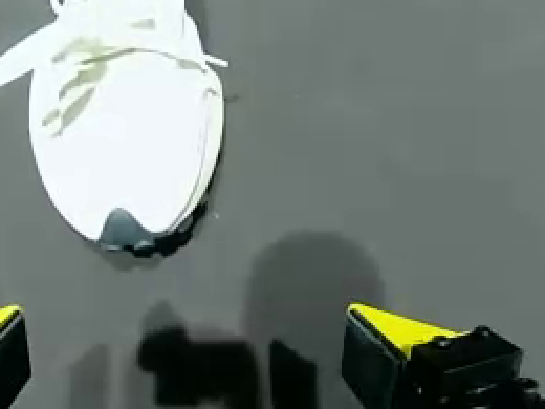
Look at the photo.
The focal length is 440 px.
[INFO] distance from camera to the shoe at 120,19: 196 mm.
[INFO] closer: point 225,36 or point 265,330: Point 265,330.
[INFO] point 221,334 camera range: 226 mm.
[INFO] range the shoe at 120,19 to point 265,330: 175 mm.
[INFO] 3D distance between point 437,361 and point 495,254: 198 mm.
